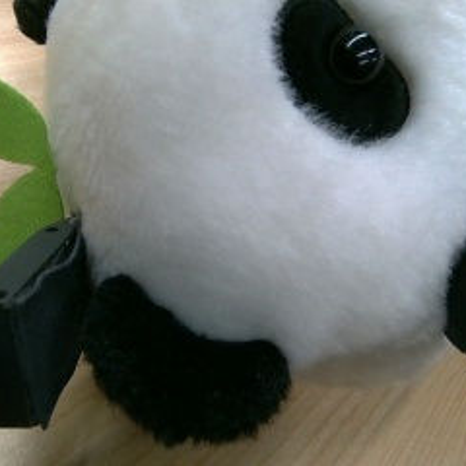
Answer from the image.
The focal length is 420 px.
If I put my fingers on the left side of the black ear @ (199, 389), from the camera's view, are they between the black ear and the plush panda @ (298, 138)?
No

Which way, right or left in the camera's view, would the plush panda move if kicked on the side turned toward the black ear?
Right

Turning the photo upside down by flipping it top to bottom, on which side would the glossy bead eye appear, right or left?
Right

